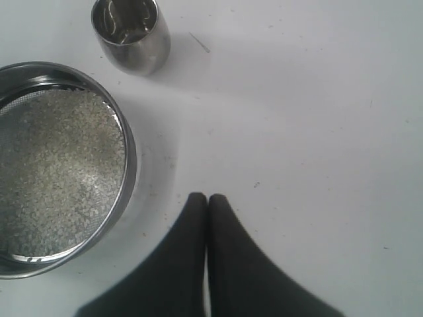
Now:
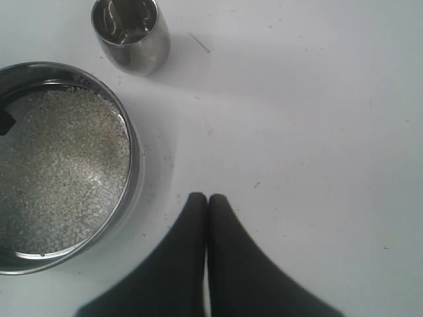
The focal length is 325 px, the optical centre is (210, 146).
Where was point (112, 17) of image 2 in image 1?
[112, 17]
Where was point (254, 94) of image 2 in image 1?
[254, 94]
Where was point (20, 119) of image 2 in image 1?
[18, 119]
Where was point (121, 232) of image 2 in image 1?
[119, 234]
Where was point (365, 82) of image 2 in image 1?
[365, 83]
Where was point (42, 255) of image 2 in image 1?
[40, 258]
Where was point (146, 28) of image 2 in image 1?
[146, 28]
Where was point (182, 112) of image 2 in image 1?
[182, 113]
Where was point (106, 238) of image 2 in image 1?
[105, 240]
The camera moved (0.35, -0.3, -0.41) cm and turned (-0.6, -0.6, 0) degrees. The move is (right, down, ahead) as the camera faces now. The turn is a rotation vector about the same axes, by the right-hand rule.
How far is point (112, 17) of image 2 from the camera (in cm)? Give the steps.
In image 1: (112, 17)
Lens distortion: small
Corrected for the turn = (112, 17) rotated by (0.6, 0.6, 0) degrees = (115, 13)
Shift in y = 13 − 17 = -4 px, too small to triangulate
Depth ≈ 37.4 cm
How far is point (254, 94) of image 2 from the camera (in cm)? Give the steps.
In image 1: (254, 94)
Lens distortion: small
Corrected for the turn = (254, 94) rotated by (0.6, 0.6, 0) degrees = (258, 90)
Shift in x = 258 − 254 = 4 px, too small to triangulate
Depth ≈ 40.4 cm
